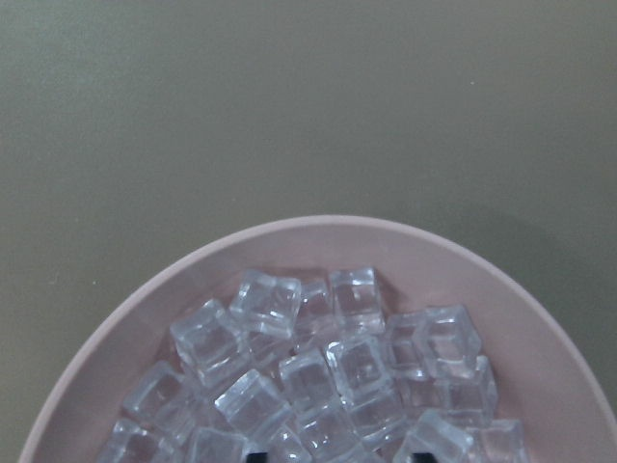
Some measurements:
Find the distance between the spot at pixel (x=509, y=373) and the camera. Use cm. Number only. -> 19.4
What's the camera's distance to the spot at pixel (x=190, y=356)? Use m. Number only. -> 0.177
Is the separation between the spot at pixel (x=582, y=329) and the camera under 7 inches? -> no
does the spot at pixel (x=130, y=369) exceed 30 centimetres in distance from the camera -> no
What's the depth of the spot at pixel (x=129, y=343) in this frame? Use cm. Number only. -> 16.3
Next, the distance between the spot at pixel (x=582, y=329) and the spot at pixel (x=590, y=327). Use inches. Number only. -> 0.2
